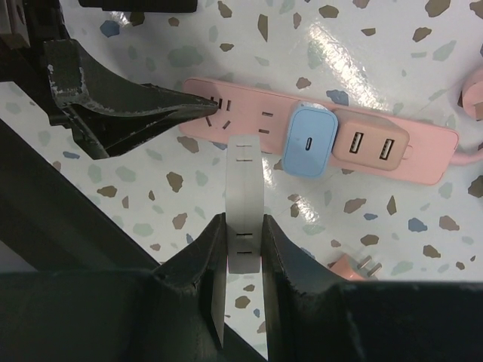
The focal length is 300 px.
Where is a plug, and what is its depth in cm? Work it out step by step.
Position in the image: (370, 141)
Endpoints: (337, 133), (405, 148)
Size in the image = √((405 − 337)² + (148 − 133)²) = 70 px
True size ≈ 4.0 cm
Distance = focal length × true size / size in the image = 300 × 4.0 / 70 = 17.1 cm
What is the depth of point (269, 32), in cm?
21.9
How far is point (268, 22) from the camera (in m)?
0.217
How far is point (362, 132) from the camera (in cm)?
16.8
